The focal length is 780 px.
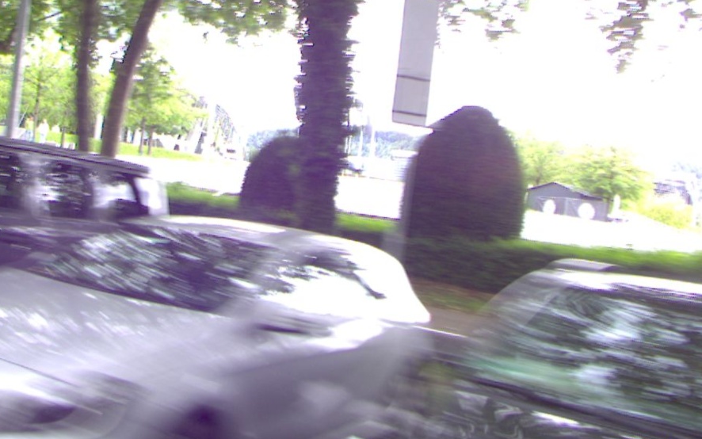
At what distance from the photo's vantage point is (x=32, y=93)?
4995cm

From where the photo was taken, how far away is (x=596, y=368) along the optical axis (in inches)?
161

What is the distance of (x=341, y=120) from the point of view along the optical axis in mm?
15541

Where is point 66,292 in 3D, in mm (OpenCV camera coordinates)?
(-1392, 347, 3696)

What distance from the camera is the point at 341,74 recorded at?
1533 centimetres

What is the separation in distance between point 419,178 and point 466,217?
131 cm

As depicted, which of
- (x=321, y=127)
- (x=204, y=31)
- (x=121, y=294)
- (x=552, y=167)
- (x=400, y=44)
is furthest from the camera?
(x=552, y=167)

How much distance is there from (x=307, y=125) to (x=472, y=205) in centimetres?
359

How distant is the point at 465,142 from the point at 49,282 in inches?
502

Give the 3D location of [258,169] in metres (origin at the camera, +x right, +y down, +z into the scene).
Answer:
(-2.15, -1.13, 17.95)

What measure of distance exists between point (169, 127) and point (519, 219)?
4709cm

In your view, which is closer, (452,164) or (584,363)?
(584,363)

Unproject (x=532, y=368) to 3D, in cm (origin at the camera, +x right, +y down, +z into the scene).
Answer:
(93, 74, 426)

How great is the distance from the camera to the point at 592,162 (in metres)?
65.1

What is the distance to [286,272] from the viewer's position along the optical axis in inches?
168

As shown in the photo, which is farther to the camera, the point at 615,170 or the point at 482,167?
the point at 615,170

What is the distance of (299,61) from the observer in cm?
1530

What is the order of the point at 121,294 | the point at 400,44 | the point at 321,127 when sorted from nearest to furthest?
the point at 121,294 → the point at 400,44 → the point at 321,127

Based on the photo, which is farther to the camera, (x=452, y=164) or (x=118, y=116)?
(x=118, y=116)

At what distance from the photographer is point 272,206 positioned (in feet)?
57.9

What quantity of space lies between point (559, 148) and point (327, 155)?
189 ft

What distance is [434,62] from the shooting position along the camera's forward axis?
7743 millimetres

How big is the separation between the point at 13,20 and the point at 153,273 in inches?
755
